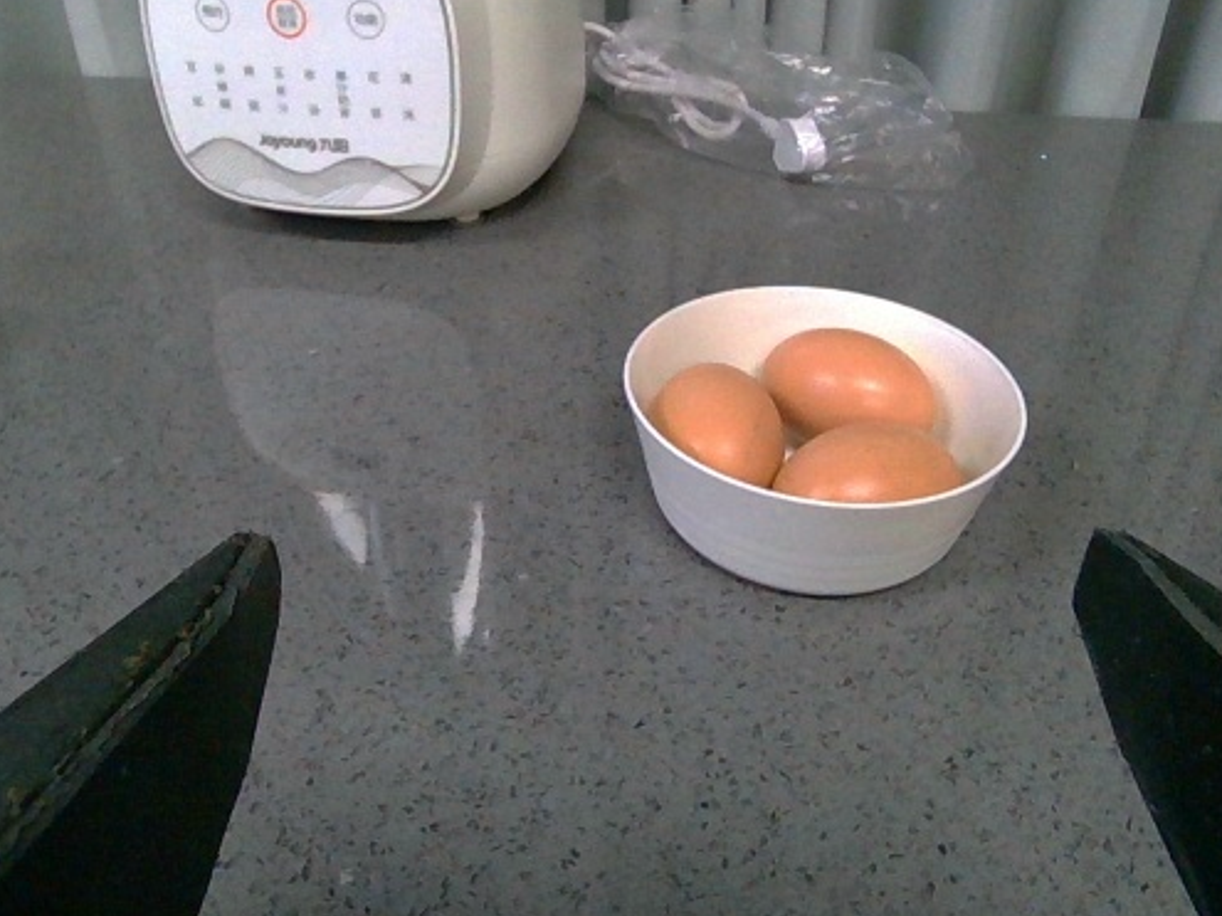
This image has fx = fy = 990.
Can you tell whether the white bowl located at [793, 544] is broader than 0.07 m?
Yes.
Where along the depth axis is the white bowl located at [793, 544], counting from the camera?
Estimated at 262 mm.
